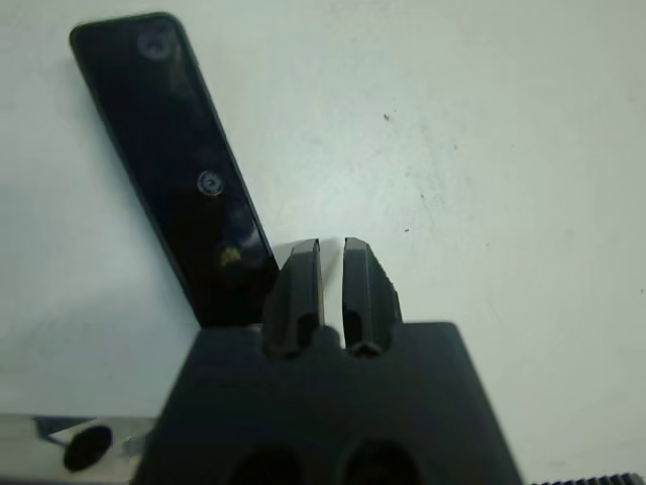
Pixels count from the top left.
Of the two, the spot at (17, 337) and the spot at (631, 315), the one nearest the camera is the spot at (17, 337).
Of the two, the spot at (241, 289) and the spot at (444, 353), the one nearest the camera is the spot at (444, 353).
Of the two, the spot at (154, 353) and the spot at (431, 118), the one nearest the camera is the spot at (154, 353).
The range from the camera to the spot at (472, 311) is 15.8 cm.
